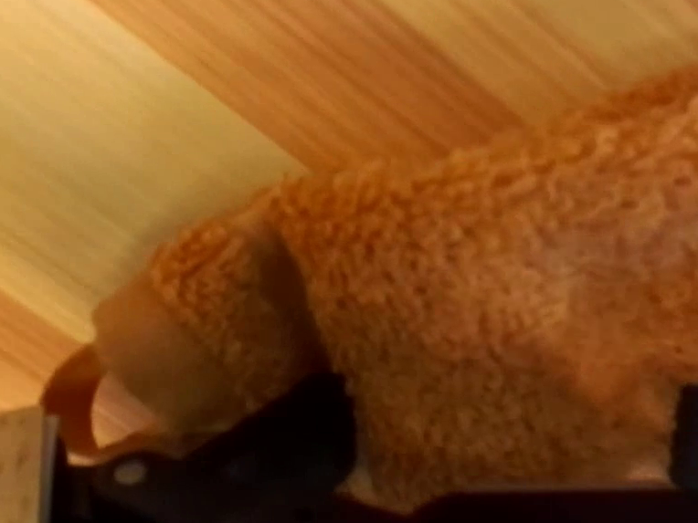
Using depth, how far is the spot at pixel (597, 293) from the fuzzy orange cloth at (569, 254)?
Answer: approximately 1.0 cm
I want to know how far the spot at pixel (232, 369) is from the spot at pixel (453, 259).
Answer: approximately 4.7 cm
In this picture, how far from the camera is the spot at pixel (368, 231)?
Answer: approximately 11.6 cm
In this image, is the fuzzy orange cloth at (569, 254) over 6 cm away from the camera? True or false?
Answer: true
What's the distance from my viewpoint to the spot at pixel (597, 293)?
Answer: approximately 11.6 cm
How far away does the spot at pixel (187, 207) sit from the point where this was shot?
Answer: approximately 13.0 cm
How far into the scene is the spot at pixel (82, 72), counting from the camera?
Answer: approximately 12.3 cm
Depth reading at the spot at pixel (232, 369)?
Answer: approximately 12.9 cm
